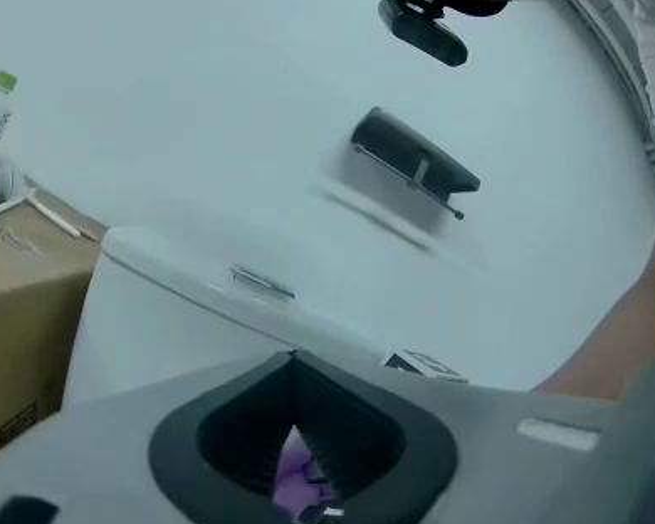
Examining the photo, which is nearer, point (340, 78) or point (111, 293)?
point (111, 293)

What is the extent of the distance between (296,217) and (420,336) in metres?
0.43

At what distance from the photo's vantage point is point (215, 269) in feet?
0.91

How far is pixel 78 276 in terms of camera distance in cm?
21.4

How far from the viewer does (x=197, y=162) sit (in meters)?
0.44

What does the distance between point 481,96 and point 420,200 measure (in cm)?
40.0

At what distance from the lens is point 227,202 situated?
0.47m

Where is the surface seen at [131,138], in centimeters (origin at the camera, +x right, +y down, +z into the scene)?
(-40.2, -25.1, 38.9)

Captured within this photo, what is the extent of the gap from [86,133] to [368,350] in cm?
68.2

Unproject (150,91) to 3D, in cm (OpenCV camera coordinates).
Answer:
(-37.0, -36.0, 38.1)

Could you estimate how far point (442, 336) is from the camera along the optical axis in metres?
0.65

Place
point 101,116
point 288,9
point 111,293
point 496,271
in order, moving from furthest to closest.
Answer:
point 496,271 → point 288,9 → point 101,116 → point 111,293

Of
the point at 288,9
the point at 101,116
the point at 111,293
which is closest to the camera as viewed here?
the point at 111,293

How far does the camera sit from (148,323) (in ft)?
0.75

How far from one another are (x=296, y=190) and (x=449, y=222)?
38.6 centimetres

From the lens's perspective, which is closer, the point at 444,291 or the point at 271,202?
the point at 271,202

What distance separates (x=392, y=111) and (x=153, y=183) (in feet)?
1.83

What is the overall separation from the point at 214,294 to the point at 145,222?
0.33m

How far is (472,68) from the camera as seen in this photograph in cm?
58.3

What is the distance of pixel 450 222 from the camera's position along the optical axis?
0.61 meters

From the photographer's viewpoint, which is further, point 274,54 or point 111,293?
point 274,54

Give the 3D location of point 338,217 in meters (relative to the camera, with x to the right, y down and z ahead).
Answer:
(0.024, -0.094, 0.531)

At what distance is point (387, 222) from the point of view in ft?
1.84
